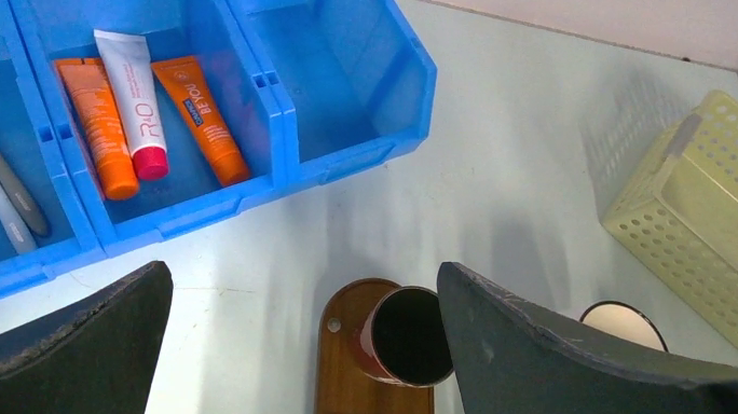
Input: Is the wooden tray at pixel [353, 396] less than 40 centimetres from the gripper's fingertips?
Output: yep
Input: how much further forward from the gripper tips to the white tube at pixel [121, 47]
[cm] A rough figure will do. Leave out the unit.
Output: 34
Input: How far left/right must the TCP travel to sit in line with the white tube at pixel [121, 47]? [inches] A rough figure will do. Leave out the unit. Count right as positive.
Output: -7
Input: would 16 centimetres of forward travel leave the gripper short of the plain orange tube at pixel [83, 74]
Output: yep
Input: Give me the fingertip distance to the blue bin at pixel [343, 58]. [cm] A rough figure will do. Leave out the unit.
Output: 41
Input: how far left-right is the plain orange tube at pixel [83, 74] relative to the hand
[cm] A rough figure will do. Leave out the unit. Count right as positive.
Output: -21
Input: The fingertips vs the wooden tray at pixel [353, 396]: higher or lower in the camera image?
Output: higher
